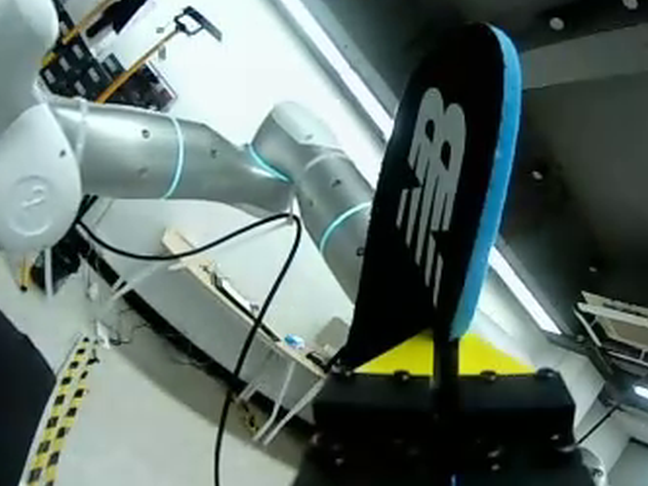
How far does point (112, 41) lie from the point of view of this shot? Round it. 2.5 metres
I'm trying to figure out if point (116, 203) or point (592, 69) is closer to the camera. Which? Point (592, 69)
Tell me how far into the scene point (235, 426) sits, measured from the camera. Round it. 2.8 metres
